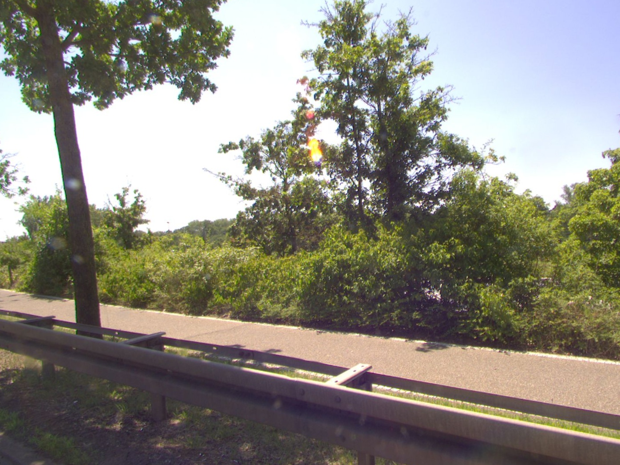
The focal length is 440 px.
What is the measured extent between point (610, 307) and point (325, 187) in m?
6.46

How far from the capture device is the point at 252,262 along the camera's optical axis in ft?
27.6

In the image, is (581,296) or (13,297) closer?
(581,296)

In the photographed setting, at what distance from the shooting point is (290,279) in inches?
341

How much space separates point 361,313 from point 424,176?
386 centimetres

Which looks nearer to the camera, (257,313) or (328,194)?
(257,313)

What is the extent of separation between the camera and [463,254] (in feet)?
20.1

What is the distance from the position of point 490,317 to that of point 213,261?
6.49 meters

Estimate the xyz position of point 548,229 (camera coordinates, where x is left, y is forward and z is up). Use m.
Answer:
(-3.46, 6.08, 0.05)

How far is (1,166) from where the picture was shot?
1469 cm

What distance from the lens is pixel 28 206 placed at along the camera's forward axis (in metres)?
18.7

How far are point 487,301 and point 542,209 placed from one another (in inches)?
103

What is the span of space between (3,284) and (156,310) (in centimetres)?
1062

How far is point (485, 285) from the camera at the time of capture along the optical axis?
20.7ft

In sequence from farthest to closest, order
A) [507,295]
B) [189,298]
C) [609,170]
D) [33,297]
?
[33,297] → [189,298] → [609,170] → [507,295]

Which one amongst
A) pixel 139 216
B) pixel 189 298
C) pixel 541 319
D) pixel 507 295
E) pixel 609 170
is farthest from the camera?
pixel 139 216

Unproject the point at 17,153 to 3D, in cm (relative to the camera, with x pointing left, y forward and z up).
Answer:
(893, 1419, 232)

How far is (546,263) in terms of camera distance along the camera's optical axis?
6278mm

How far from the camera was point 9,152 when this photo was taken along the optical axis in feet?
47.0

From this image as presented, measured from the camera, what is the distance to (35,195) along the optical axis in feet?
52.6

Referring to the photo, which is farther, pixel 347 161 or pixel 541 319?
pixel 347 161

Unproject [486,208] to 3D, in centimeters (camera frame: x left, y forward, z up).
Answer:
(-282, 678, 37)

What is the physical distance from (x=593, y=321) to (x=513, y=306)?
0.96m
